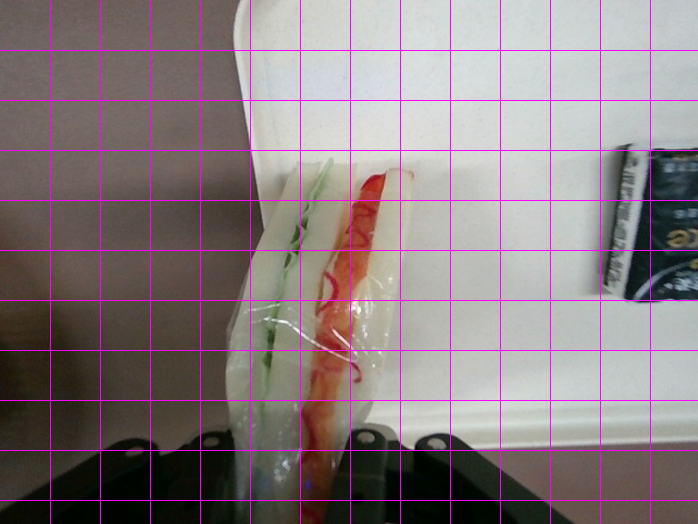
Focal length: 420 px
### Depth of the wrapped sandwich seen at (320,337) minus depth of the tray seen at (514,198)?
About -8.7cm.

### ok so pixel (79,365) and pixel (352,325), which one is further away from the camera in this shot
Pixel (79,365).

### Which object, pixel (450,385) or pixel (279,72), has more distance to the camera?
Pixel (450,385).

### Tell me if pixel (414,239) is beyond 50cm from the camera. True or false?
False.

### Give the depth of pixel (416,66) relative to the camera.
About 19.9cm.

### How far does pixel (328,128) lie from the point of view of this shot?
About 21.1cm.

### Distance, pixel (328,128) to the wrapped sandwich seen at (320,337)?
About 12.2cm.

